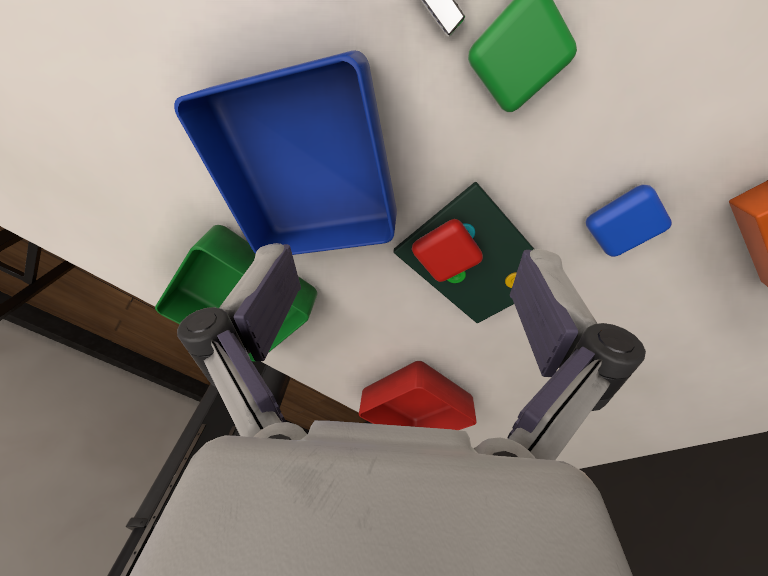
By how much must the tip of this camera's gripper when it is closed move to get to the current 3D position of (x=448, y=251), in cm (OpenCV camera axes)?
(5.0, -2.4, 14.1)

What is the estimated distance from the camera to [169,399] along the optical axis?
6.497ft

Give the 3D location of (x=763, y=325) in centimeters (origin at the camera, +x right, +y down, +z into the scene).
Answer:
(42.1, 4.2, 34.1)

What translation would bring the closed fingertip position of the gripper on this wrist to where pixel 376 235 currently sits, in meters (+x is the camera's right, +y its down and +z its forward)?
(-0.015, -0.037, 0.132)

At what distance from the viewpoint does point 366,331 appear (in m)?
0.405

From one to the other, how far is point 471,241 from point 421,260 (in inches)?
1.88

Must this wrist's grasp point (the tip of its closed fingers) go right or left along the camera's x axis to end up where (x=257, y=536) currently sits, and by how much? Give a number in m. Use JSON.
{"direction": "left", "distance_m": 0.027}

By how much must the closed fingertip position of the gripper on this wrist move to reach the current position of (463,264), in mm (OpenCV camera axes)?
(65, -13, 149)

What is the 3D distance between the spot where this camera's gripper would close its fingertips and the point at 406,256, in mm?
173

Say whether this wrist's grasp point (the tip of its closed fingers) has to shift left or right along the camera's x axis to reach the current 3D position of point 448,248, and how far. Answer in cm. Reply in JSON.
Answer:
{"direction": "right", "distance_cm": 4.9}

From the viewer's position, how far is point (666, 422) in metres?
0.488

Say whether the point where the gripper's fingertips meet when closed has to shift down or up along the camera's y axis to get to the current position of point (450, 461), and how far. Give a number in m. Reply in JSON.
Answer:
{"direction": "down", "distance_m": 0.038}

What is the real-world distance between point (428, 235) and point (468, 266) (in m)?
0.048

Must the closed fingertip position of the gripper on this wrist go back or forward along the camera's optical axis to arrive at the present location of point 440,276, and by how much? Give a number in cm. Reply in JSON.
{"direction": "forward", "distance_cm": 16.1}

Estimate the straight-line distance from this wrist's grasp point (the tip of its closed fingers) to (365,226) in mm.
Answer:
158

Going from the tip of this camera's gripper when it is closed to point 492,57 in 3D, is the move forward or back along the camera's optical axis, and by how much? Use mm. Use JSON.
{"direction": "forward", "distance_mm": 58}

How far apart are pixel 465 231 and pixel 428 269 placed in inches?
1.97

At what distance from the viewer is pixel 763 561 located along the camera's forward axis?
0.802 metres

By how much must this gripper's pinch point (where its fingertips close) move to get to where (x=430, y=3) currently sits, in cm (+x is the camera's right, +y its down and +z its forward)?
(1.9, -16.1, 4.7)

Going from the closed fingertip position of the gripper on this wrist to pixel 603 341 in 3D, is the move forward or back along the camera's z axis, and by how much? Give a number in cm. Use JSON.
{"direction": "back", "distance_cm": 5.1}
